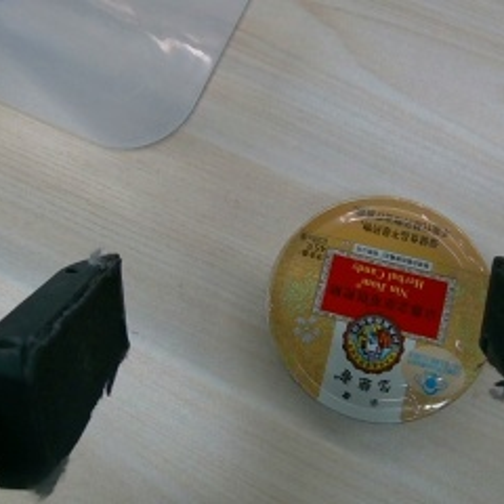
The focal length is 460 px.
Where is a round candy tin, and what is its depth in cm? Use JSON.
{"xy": [381, 278], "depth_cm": 14.3}
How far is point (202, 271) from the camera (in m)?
0.169
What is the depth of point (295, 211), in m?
0.171
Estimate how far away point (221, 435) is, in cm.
16.0
